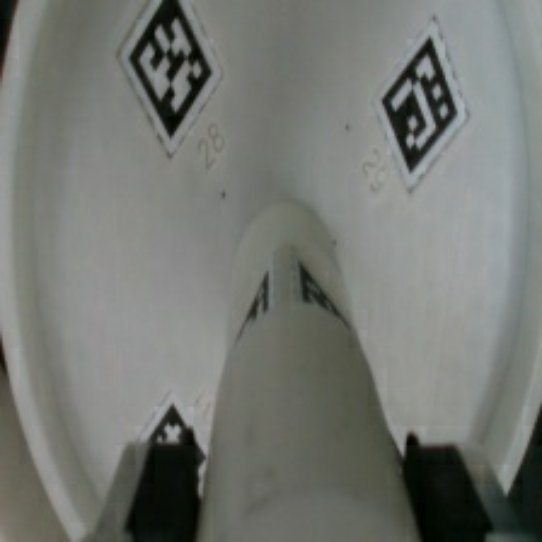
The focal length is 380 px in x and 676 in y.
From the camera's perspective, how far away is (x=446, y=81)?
138 millimetres

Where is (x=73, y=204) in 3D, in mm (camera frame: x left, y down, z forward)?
(74, -13, 141)

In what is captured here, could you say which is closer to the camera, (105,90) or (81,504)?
(105,90)

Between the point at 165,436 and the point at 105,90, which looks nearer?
the point at 105,90

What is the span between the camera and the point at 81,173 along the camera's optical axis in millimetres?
139

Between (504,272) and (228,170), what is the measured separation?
0.366ft

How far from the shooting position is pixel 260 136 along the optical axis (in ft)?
0.457

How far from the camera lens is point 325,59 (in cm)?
13.5

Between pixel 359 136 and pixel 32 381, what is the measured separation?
13.2 centimetres

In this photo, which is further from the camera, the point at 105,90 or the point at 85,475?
the point at 85,475

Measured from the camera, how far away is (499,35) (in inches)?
5.30

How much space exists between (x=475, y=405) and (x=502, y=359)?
15 mm

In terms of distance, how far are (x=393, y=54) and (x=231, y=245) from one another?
0.071 m

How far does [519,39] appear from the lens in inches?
5.20

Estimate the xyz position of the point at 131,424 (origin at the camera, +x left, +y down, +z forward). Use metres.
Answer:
(0.060, 0.037, 0.161)

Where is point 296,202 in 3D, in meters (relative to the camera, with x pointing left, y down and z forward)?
(-0.008, -0.014, 0.145)

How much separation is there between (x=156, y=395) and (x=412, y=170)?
11.4 centimetres

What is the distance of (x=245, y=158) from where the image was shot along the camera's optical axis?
0.141m

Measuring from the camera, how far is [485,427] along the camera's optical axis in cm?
16.7

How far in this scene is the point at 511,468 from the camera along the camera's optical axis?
159 millimetres

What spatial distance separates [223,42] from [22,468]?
0.127m
